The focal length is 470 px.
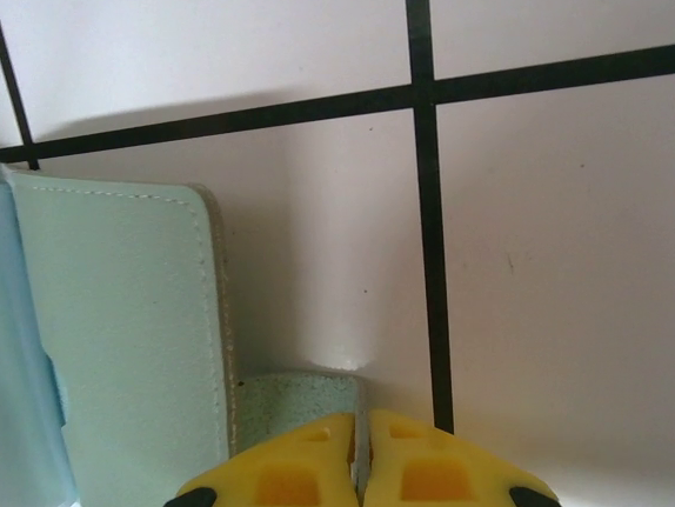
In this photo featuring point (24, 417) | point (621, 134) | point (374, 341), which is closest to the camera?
point (621, 134)

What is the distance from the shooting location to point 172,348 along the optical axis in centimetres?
9.8

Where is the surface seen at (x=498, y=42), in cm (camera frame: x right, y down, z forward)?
(2.5, -3.3, 7.2)

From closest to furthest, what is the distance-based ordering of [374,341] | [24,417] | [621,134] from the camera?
[621,134]
[374,341]
[24,417]

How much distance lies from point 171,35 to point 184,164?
25mm

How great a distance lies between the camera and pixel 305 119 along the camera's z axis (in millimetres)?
88

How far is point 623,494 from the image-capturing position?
0.268 ft

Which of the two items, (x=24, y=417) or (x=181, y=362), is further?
(x=24, y=417)

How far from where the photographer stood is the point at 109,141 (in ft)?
0.351

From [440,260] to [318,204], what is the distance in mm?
26

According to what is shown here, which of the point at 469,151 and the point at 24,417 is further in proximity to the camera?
the point at 24,417

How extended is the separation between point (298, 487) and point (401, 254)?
43 millimetres

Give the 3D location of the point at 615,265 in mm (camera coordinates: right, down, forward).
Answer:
(45, 2, 73)

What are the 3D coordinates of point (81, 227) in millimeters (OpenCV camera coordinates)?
(-57, -6, 105)

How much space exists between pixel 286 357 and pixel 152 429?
36 mm

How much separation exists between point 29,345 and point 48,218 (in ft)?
0.126

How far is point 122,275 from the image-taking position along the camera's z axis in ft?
0.332

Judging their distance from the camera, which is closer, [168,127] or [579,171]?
[579,171]

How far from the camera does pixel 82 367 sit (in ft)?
0.375

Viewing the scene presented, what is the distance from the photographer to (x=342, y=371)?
3.87 inches

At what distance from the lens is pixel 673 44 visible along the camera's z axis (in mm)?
64

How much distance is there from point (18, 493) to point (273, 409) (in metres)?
0.082

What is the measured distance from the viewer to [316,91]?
0.281ft
